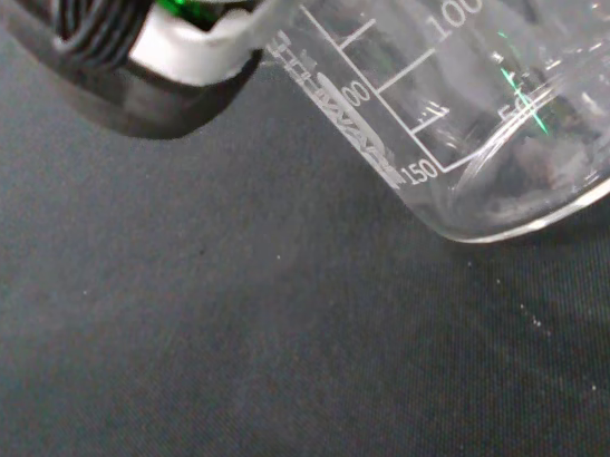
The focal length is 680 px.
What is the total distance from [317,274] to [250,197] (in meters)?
0.043

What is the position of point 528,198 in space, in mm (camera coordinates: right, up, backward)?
(47, 6, -142)

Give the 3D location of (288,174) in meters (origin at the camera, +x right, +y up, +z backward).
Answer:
(-0.005, 0.016, -0.197)

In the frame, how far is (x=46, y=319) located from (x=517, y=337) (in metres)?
0.147

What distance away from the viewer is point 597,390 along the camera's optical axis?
11.5 cm

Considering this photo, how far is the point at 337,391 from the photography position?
0.466ft

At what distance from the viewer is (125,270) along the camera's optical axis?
8.21 inches

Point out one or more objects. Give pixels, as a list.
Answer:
- held beaker (492, 109)

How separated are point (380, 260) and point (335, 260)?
0.042 ft

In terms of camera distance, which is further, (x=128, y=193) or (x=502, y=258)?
(x=128, y=193)

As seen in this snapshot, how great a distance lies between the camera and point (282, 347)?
0.517ft

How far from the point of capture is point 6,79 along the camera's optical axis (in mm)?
370

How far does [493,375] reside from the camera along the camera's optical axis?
12.7 cm

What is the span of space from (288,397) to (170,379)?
0.121ft

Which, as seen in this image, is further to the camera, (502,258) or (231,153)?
(231,153)

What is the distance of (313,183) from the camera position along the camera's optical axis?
18.9 centimetres

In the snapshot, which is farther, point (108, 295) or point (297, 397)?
point (108, 295)

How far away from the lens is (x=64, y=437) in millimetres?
176
